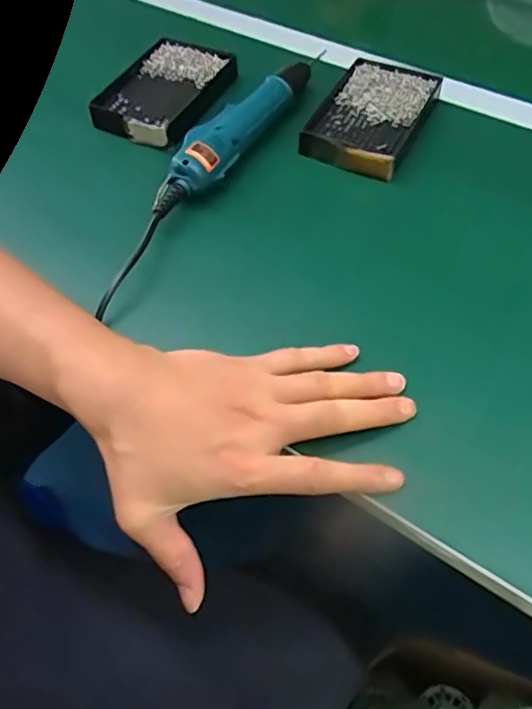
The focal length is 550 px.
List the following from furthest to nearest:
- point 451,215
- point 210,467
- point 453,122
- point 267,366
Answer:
point 453,122, point 451,215, point 267,366, point 210,467

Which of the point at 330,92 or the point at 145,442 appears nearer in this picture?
the point at 145,442

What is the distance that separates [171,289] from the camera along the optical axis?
2.144ft

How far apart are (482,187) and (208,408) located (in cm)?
34.9

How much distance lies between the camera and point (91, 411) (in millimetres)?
319

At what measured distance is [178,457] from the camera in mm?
308

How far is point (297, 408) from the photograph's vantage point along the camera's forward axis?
32.9 centimetres

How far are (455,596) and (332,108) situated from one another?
1.610 feet

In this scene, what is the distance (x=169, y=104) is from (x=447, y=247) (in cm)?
30.2

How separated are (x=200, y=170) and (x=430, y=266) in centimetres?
22.6

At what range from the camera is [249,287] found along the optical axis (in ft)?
2.042

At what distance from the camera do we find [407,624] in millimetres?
547

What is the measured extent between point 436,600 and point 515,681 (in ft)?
0.334

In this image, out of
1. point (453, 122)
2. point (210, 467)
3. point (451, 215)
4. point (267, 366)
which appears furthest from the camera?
point (453, 122)

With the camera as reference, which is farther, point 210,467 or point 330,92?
point 330,92

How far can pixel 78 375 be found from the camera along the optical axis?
0.327 metres

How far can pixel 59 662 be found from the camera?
1.574 ft

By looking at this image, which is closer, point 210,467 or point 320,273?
point 210,467

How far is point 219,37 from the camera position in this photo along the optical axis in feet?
2.189

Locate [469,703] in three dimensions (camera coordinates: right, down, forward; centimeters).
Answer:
(21.7, 37.1, 58.8)

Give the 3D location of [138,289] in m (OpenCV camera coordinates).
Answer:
(-0.154, -0.078, 0.669)

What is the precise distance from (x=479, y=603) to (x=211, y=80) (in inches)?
23.06

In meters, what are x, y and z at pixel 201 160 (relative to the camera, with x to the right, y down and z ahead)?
(-0.053, -0.159, 0.453)
